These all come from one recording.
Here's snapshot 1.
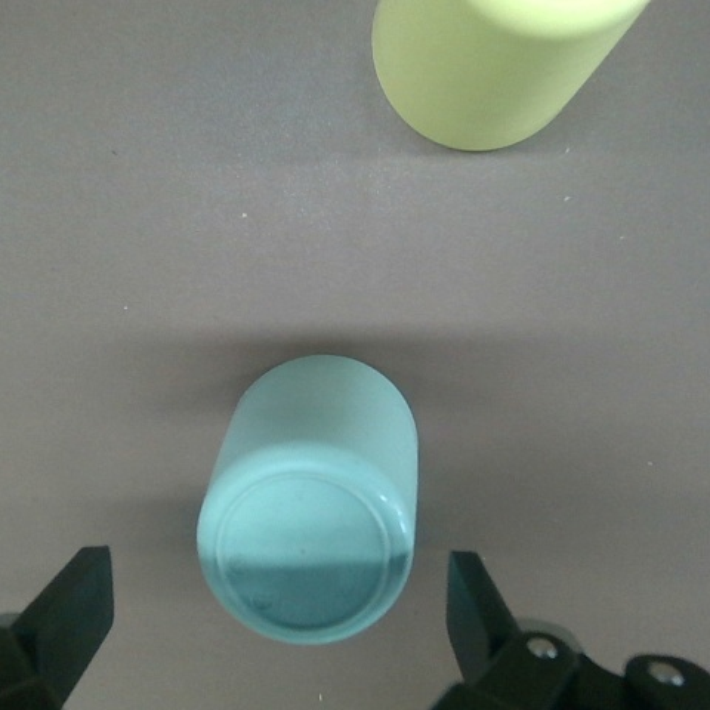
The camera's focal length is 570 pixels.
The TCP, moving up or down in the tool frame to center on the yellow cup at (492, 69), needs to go 134 millimeters up.
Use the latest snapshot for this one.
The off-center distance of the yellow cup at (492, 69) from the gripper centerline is 53 millimeters right.
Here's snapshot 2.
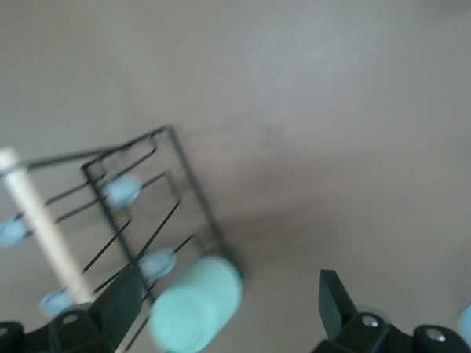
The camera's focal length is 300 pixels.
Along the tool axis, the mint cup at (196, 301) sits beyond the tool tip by 94 millimeters.
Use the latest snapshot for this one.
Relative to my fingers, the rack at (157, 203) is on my left.
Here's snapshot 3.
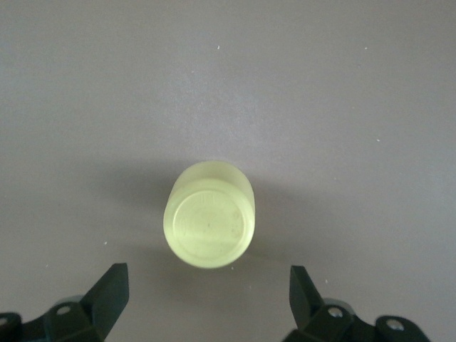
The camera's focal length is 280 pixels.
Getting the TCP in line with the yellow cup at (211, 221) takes 0 millimeters left and 29 millimeters up.
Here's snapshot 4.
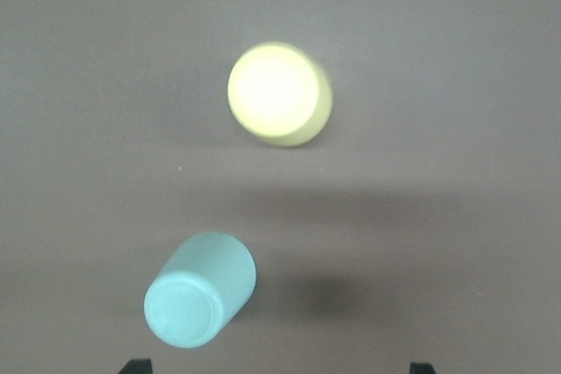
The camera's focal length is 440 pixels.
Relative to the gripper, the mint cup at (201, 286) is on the left.
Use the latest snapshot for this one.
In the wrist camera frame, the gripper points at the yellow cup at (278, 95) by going up.
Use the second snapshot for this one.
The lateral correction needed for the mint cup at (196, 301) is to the left.
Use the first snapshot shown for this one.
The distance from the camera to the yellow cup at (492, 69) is 144 millimeters.
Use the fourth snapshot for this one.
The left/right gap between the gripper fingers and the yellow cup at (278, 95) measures 10 millimeters left.
